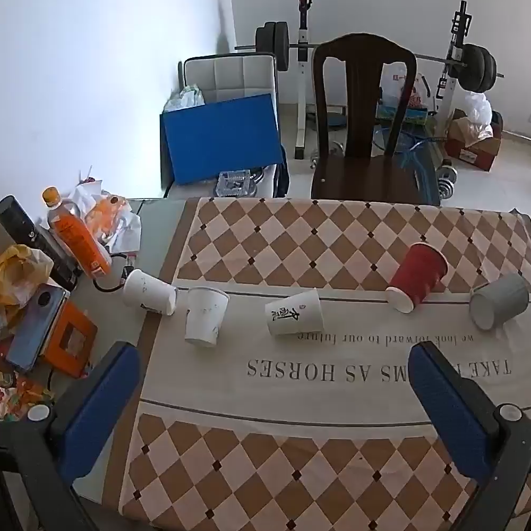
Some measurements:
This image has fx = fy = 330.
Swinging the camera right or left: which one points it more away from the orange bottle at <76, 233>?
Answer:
right
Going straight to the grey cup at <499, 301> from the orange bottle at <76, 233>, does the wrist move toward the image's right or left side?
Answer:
right
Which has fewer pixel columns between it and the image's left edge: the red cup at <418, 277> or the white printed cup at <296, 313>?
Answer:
the white printed cup
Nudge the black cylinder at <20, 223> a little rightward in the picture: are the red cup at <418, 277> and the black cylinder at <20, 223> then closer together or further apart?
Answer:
closer together
